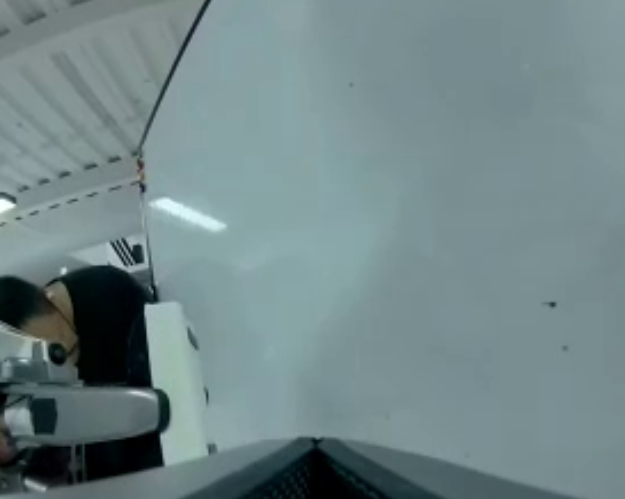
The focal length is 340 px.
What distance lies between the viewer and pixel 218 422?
61.4cm

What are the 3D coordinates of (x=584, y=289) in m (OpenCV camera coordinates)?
(0.166, 0.023, 0.177)

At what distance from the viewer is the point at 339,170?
329 mm

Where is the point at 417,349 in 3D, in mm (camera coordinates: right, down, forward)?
(87, 82, 272)

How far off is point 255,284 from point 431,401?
28.0 centimetres

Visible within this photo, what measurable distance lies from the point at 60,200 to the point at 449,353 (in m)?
3.60

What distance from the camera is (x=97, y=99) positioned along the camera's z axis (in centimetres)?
203.5

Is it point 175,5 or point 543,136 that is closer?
point 543,136

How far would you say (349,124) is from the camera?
0.32 meters

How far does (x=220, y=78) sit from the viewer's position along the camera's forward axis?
520 mm

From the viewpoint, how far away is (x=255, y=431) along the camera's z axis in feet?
1.64

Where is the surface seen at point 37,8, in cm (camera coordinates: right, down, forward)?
(-139.7, -123.6, 129.0)

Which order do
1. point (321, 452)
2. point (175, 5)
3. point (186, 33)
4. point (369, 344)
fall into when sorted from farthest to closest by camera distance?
point (186, 33) → point (175, 5) → point (369, 344) → point (321, 452)

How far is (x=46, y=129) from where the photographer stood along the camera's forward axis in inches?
82.83

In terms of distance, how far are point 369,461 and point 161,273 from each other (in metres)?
0.84

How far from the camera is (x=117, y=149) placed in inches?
104.90

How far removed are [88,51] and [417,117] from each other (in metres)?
2.20

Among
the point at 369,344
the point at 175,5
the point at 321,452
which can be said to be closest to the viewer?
the point at 321,452

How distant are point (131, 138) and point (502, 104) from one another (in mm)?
2975

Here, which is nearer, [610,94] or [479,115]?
[610,94]

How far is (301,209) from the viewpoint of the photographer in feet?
1.24

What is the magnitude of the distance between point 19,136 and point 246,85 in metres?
2.67

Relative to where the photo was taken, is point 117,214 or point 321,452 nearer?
point 321,452
